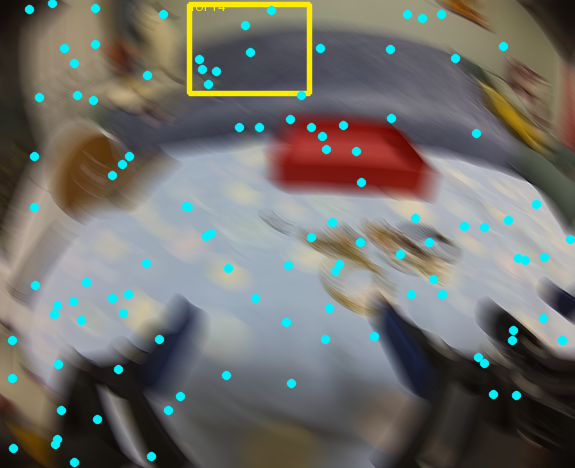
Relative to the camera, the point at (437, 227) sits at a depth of 26 centimetres.
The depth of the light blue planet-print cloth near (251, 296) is 20 centimetres.
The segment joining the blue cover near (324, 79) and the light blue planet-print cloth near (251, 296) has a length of 122 centimetres.
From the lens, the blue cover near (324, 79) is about 97 centimetres away.
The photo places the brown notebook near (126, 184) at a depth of 38 centimetres.
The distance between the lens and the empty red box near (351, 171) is 30 centimetres.
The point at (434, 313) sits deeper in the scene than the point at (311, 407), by 4 centimetres.
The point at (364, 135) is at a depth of 46 centimetres.
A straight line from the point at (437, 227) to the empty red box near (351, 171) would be 14 centimetres long.
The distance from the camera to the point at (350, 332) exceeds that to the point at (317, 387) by 3 centimetres.
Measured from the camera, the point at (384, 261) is 22 centimetres away.
